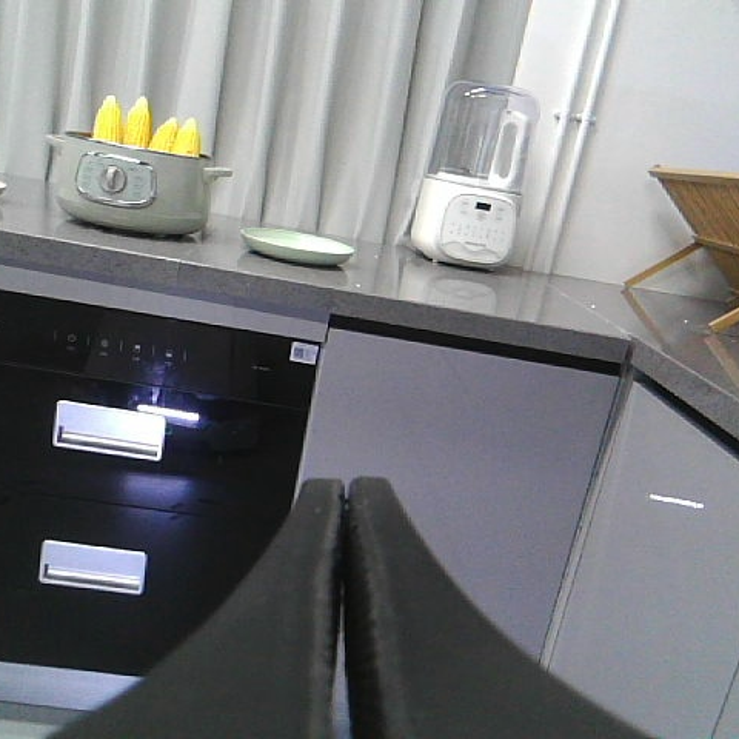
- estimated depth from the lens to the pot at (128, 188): 1.17 m.
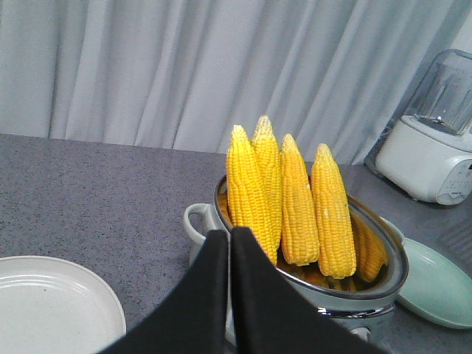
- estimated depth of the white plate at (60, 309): 0.39 m.
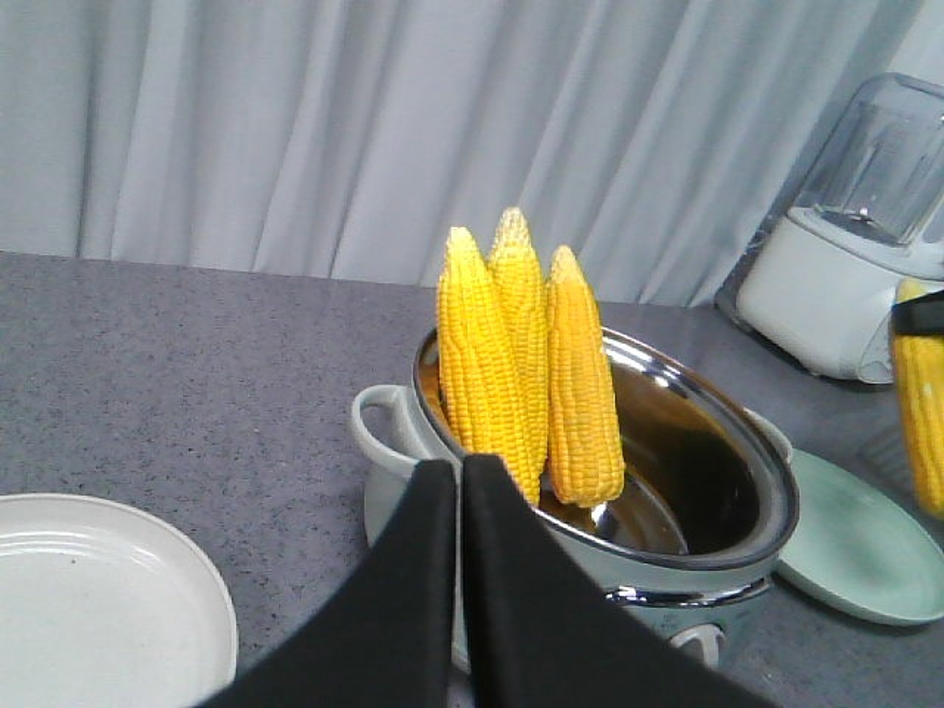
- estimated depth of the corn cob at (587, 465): 0.46 m.
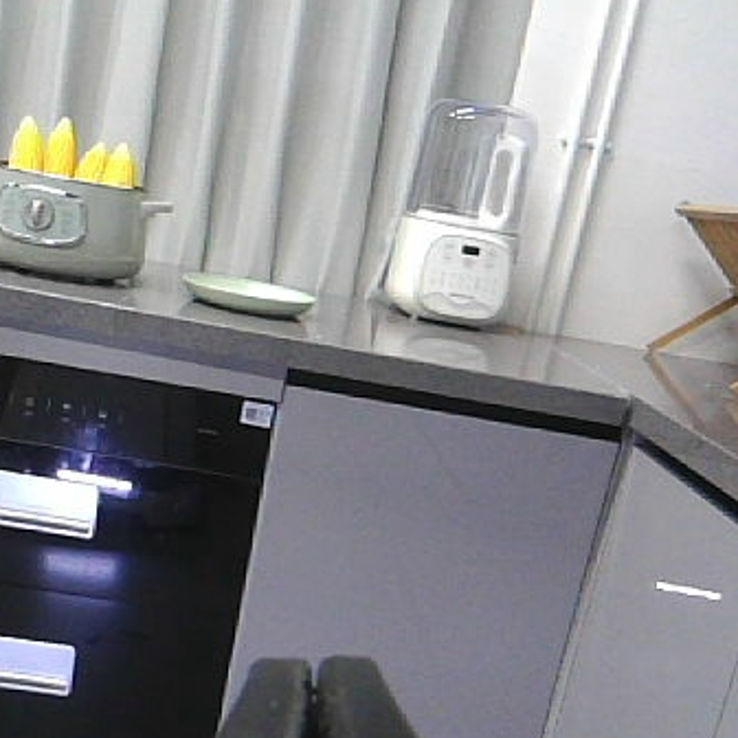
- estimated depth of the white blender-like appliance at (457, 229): 1.80 m.
